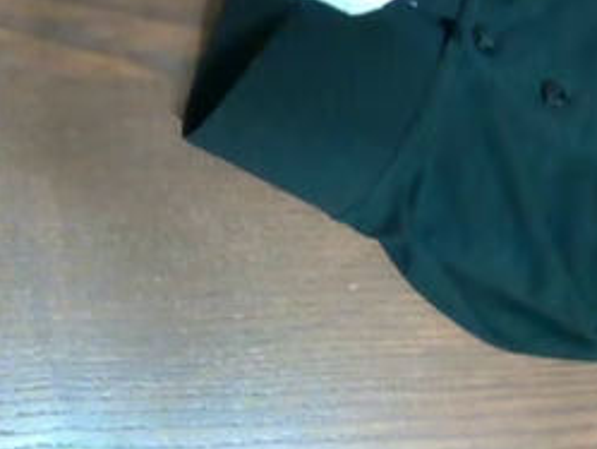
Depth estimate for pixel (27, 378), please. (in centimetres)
28.1 cm.

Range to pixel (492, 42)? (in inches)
The depth is 12.5 in.

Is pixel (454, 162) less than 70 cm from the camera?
Yes

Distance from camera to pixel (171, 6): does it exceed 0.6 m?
No

